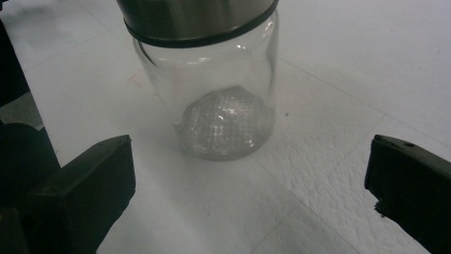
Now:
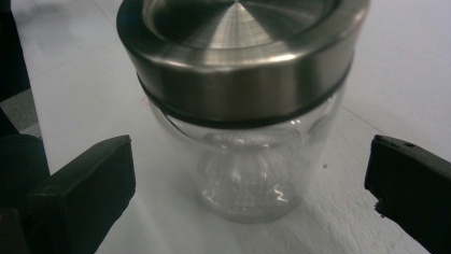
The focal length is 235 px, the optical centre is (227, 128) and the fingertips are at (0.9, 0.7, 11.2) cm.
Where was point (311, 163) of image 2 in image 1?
[275, 111]
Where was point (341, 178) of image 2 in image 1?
[300, 121]
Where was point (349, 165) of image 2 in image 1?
[306, 111]
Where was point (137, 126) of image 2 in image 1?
[128, 100]
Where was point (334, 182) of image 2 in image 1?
[294, 125]
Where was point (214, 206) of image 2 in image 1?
[196, 151]
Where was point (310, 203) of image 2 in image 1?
[274, 142]
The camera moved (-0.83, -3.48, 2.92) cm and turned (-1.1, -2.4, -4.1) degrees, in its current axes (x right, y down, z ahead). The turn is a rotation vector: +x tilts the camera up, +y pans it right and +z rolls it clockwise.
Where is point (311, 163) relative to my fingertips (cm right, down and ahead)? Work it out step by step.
Match in image 1: (275, 111)
Lens distortion: small
Corrected for the turn = (275, 111) rotated by (1.1, 2.4, 4.1) degrees = (287, 110)
Disparity in y = 110 - 163 = -53 px
Pixels from centre = 110 - 128 = -18 px
Depth = (focal length × move down - pixels from centre × move ahead) / disparity = (235 × (-3.48) - (-18) × 2.92) / (-53) = (-817.8 - (-52.56)) / (-53) = -765.24 / (-53) = 14.4 cm
Right of the camera = (x - centre x) × depth / focal length = (311 - 227) × 14.4 / 235 = 5.1 cm
Down from the camera = (y - centre y) × depth / focal length = (163 - 128) × 14.4 / 235 = 2.1 cm
From the fingertips = (right, down, depth) - fingertips = (5.1, 2.1, 14.4) - (0.9, 0.7, 11.2) = (4.2, 1.4, 3.2) cm
Between the fingers? no
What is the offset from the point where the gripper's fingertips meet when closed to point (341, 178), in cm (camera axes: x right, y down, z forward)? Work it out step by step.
Match in image 1: (300, 121)
Lens distortion: small
Corrected for the turn = (300, 121) rotated by (1.1, 2.4, 4.1) degrees = (311, 122)
Disparity in y = 122 - 178 = -56 px
Pixels from centre = 122 - 128 = -6 px
Depth = (focal length × move down - pixels from centre × move ahead) / disparity = (235 × (-3.48) - (-6) × 2.92) / (-56) = (-817.8 - (-17.52)) / (-56) = -800.28 / (-56) = 14.3 cm
Right of the camera = (x - centre x) × depth / focal length = (341 - 227) × 14.3 / 235 = 6.9 cm
Down from the camera = (y - centre y) × depth / focal length = (178 - 128) × 14.3 / 235 = 3.0 cm
From the fingertips = (right, down, depth) - fingertips = (6.9, 3.0, 14.3) - (0.9, 0.7, 11.2) = (6.0, 2.3, 3.1) cm
Between the fingers? no
